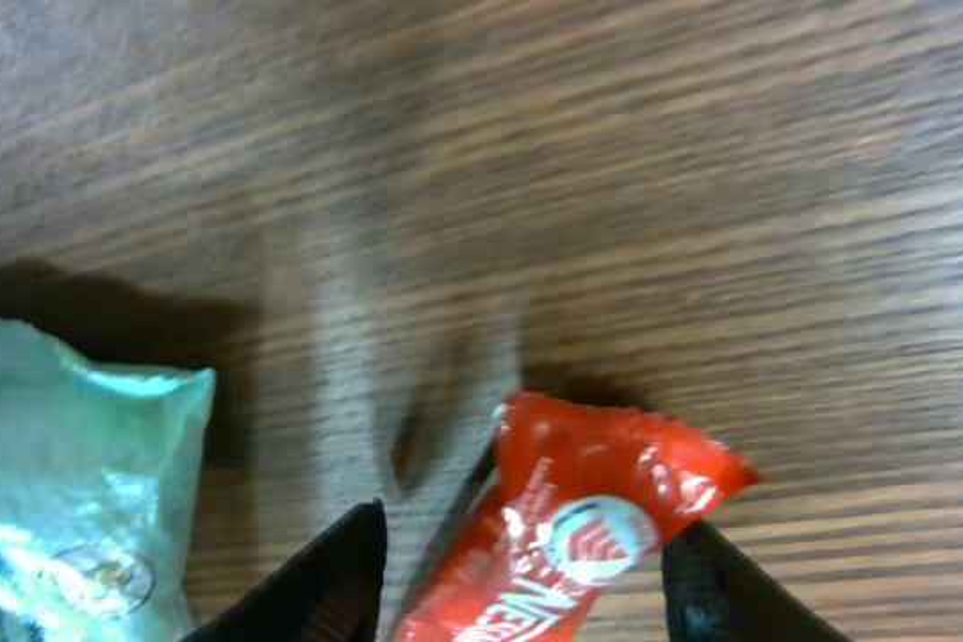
**What move in the plane normal to the approach direction makes the tool tip face the green packet @ column 79, row 428 head-on?**
5.2 cm left; 3.1 cm up

**Which horizontal and vertical shift centers the end effector on the red packet @ column 614, row 475?**
1.1 cm right; 2.4 cm up

